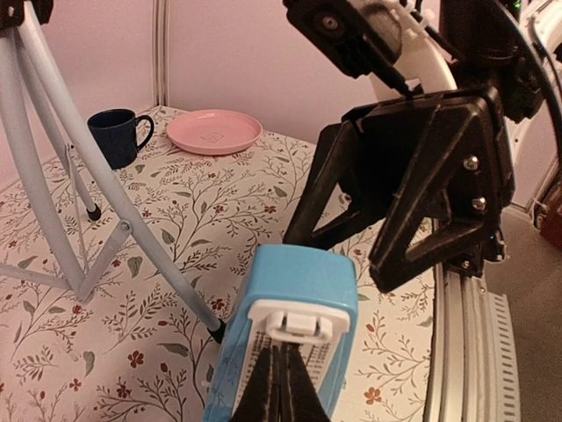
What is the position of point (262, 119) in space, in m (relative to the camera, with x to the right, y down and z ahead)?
(-0.037, -0.216, 0.714)

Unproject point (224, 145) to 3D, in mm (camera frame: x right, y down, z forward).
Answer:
(-106, -122, 577)

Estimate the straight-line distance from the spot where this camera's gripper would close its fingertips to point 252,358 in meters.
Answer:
0.013

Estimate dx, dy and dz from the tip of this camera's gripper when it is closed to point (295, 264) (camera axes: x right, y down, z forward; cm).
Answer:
(0.6, -3.2, 0.7)

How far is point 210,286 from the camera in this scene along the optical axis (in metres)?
0.322

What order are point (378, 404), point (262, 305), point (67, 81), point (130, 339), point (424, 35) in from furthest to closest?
point (67, 81) → point (130, 339) → point (378, 404) → point (424, 35) → point (262, 305)

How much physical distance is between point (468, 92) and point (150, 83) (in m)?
0.809

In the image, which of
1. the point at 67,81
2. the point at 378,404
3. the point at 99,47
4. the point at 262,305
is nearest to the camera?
the point at 262,305

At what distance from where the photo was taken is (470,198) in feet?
0.374

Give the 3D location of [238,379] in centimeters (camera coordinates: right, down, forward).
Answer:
(-1.7, 7.2, 11.0)

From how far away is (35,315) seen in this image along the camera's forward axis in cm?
24.2

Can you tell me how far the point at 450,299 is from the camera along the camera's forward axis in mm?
339

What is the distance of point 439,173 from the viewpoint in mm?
99

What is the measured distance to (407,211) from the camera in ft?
0.326

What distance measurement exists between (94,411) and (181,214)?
0.929 feet

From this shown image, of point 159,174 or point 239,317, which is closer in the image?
point 239,317

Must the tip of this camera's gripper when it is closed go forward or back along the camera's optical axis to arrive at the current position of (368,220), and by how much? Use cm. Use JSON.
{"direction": "forward", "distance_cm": 8.1}

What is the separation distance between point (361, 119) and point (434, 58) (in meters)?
0.053

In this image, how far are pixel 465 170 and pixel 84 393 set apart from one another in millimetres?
327

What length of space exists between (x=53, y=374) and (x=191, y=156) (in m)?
0.431

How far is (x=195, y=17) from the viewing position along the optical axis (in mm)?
625

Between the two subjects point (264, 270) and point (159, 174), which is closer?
point (264, 270)

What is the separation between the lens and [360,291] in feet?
1.118

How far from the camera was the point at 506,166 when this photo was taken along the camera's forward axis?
0.385 ft

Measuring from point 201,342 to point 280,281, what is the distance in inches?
8.47

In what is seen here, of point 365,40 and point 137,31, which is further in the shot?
point 137,31

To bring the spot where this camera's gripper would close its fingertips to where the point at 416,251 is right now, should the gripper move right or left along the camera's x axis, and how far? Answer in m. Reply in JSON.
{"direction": "right", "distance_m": 0.054}
